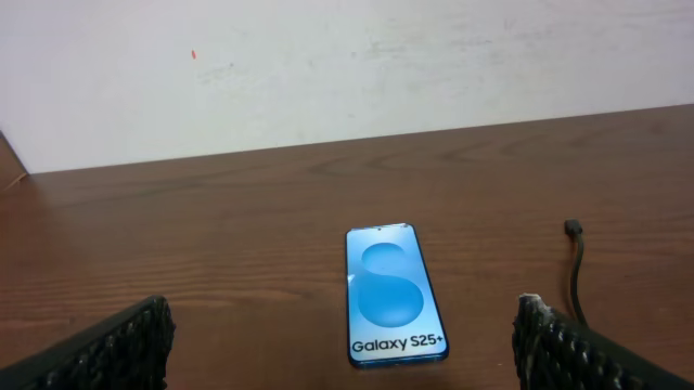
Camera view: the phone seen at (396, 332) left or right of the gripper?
right
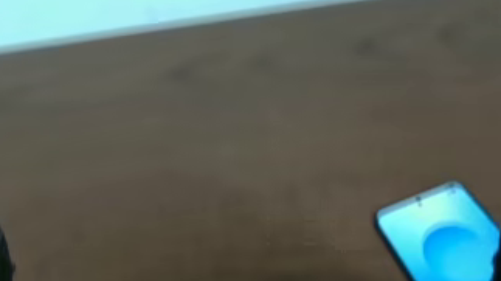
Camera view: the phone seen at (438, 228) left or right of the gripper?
right
